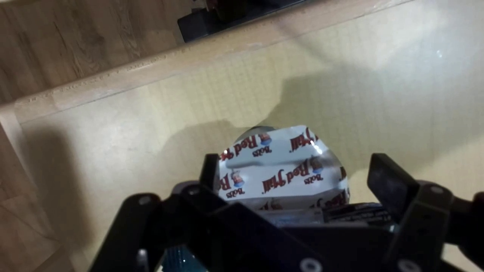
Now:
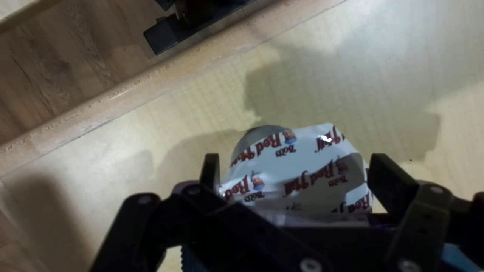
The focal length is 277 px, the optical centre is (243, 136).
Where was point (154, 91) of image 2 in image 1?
[168, 71]
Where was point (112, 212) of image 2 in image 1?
[111, 174]
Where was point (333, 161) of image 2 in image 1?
[308, 161]
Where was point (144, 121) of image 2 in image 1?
[153, 97]
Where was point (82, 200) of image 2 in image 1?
[87, 158]
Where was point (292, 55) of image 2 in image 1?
[299, 60]
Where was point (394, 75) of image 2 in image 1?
[395, 96]
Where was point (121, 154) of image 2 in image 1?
[128, 123]
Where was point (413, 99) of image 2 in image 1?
[410, 121]
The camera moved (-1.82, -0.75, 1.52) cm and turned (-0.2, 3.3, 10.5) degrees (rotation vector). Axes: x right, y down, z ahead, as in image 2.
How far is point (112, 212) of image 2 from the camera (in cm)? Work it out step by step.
Match in image 1: (111, 174)
Lens distortion: small
Without the rotation = (111, 174) rotated by (0.2, -3.3, -10.5) degrees = (100, 200)
Disparity in x = 100 − 112 = -12 px
Pixels from centre = 100 − 243 = -143 px
Depth = (focal length × move right − pixels from centre × move ahead) / disparity = (277 × (-1.82) − (-143) × 1.52) / (-12) = (-504.14 − (-217.36)) / (-12) = -286.78 / (-12) = 23.9 cm
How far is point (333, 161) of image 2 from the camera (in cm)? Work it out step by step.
Match in image 1: (308, 161)
Lens distortion: small
Without the rotation = (308, 161) rotated by (0.2, -3.3, -10.5) degrees = (295, 149)
Disparity in x = 295 − 333 = -38 px
Pixels from centre = 295 − 243 = 52 px
Depth = (focal length × move right − pixels from centre × move ahead) / disparity = (277 × (-1.82) − 52 × 1.52) / (-38) = (-504.14 − 79.04) / (-38) = -583.18 / (-38) = 15.3 cm
